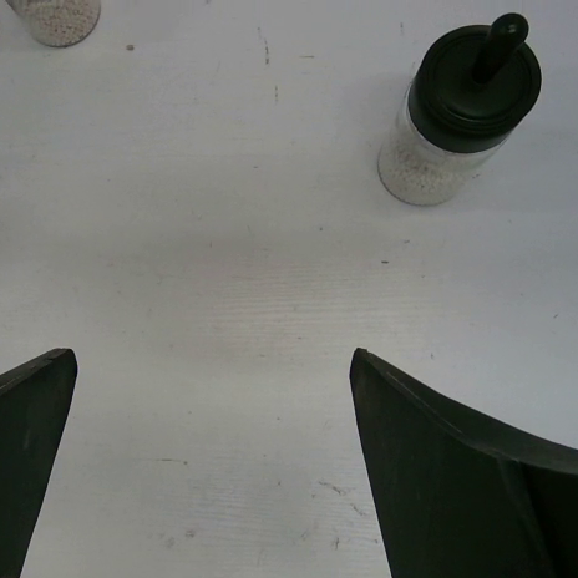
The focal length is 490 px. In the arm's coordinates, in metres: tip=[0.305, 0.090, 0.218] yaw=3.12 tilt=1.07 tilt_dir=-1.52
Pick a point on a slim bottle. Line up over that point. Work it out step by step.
Slim bottle: at (476, 86)
Spot straight below the gripper: (257, 380)
Error right in the picture ~ 0.120 m
Error up in the picture ~ 0.148 m
Picture right, in the arm's axes = (cos(yaw), sin(yaw)) = (cos(3.12), sin(3.12)) = (-1.000, 0.022)
Picture up, in the arm's axes = (-sin(yaw), cos(yaw)) = (-0.022, -1.000)
Move = error right * picture right + error up * picture up = 0.120 * (-1.000, 0.022) + 0.148 * (-0.022, -1.000) = (-0.123, -0.145) m
New position = tip + move = (0.305, 0.090) + (-0.123, -0.145) = (0.182, -0.055) m
Distance to move = sqrt((-0.123)**2 + (-0.145)**2) = 0.190 m
Lined up already (within 0.02 m)? 0.190 >= 0.02, so no
